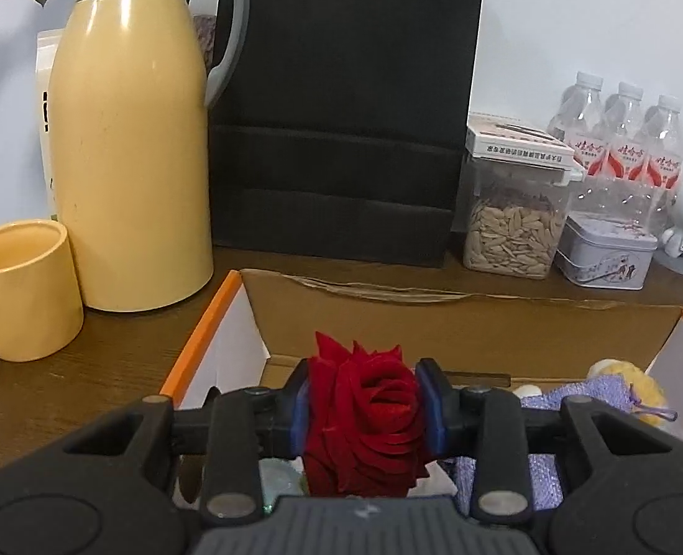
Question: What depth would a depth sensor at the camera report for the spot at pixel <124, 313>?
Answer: approximately 35.5 centimetres

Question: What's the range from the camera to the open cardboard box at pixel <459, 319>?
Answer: approximately 29.1 centimetres

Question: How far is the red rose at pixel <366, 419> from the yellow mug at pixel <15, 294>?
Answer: approximately 27.2 centimetres

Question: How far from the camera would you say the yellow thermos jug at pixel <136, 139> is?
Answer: approximately 30.2 centimetres

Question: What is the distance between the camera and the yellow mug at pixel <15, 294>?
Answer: approximately 26.2 centimetres

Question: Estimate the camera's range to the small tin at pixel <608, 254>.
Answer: approximately 43.8 centimetres

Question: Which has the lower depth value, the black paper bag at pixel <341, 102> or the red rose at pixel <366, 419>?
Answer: the red rose

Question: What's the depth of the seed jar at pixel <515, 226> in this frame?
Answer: approximately 43.8 centimetres

